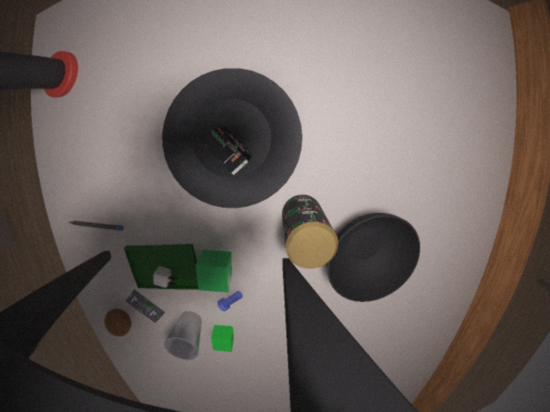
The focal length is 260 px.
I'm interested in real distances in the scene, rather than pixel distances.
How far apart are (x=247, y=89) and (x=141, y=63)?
18.8 cm

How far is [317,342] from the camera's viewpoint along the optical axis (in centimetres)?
6.6

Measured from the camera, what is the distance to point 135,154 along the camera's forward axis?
0.385 metres

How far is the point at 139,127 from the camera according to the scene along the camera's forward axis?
37.0 cm

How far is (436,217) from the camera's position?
0.433 metres

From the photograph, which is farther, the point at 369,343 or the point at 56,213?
the point at 369,343

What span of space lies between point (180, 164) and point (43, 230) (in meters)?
1.744

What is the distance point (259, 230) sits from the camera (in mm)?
434

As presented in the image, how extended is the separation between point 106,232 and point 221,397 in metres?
0.591

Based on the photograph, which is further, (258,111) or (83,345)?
(83,345)

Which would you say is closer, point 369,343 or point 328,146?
point 328,146

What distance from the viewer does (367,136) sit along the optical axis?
1.259 ft

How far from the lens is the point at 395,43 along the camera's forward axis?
13.00 inches

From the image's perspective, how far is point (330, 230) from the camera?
0.304 metres

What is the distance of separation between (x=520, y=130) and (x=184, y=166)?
2.220ft

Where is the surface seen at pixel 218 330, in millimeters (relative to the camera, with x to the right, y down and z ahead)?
(-119, 263, 493)

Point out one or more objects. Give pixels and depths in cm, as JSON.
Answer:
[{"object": "can", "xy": [308, 233], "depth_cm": 30.2}, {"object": "box", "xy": [227, 148], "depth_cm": 31.9}, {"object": "plate", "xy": [248, 121], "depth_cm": 37.0}, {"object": "bolt", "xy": [229, 300], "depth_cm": 46.3}, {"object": "bowl", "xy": [374, 257], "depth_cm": 45.1}, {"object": "plug", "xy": [163, 277], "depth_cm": 42.5}]

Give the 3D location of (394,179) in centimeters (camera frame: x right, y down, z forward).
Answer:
(20.4, -4.5, 40.8)
